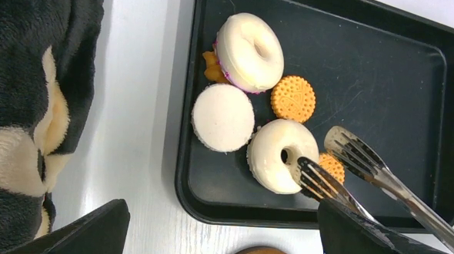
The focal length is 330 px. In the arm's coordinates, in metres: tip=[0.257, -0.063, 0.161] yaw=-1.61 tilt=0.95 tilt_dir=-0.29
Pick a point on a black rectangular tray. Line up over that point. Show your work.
Black rectangular tray: pixel (383, 61)
Where the gripper would land: (166, 188)
Error right in the image ≈ 0.248 m
Error up in the image ≈ 0.139 m
Image right, in the arm's axes = (cos(yaw), sin(yaw)) = (cos(-1.61), sin(-1.61)) = (-0.039, -0.999)
Image up, in the arm's axes = (-sin(yaw), cos(yaw)) = (0.999, -0.039)
Move = error right × image right + error up × image up = 0.248 × (-0.039, -0.999) + 0.139 × (0.999, -0.039) = (0.129, -0.253) m
Goal = tip + move = (0.257, -0.063) + (0.129, -0.253) = (0.386, -0.316) m
Distance to move = √(0.129² + (-0.253)²) = 0.284 m
Lined up to begin with (within 0.02 m)? 0.284 ≥ 0.02, so no
